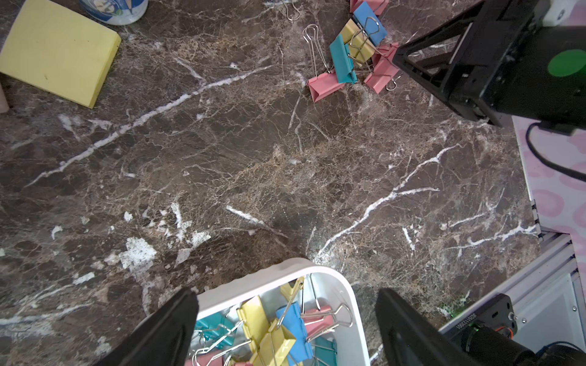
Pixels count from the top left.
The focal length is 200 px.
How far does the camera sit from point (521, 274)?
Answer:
Around 38.4cm.
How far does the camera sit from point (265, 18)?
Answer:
Around 25.9cm.
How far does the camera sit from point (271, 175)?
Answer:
Around 25.9cm.
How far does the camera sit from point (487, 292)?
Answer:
Around 36.0cm.
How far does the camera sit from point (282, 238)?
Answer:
Around 26.2cm.
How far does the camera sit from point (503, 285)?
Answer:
Around 37.0cm.
